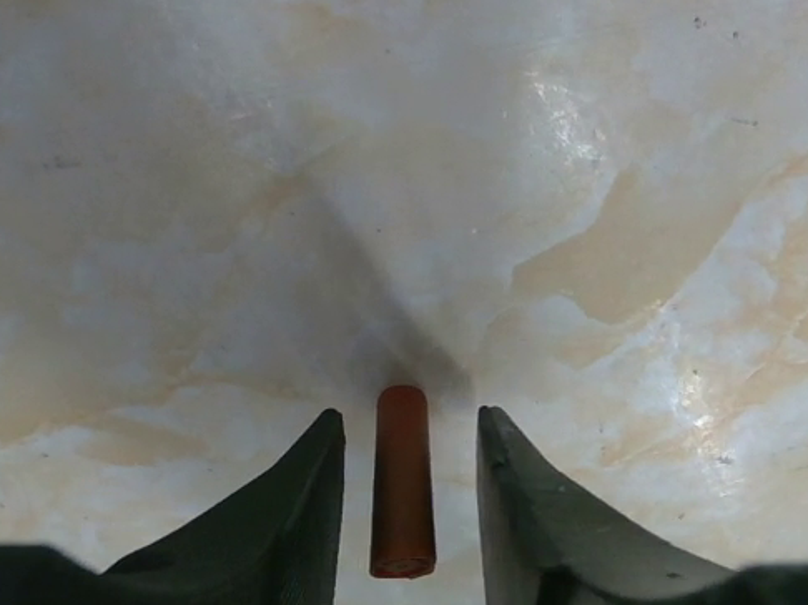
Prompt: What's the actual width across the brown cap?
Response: around 0.4 inches

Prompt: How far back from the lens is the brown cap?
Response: around 5.0 inches

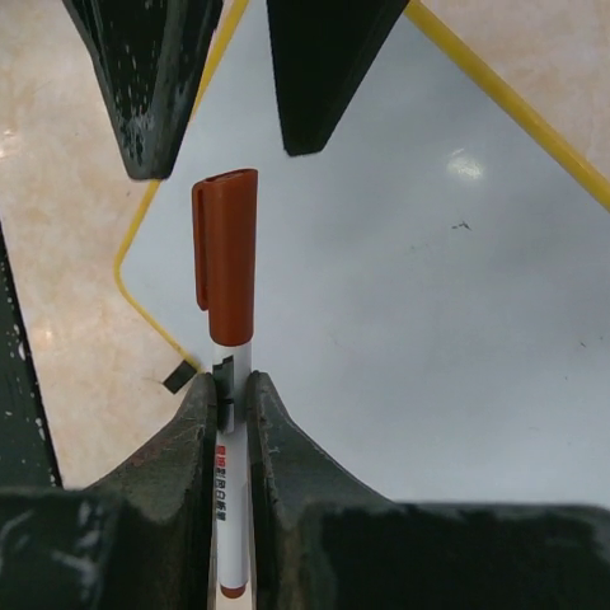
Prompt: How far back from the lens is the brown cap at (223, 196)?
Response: around 4.5 inches

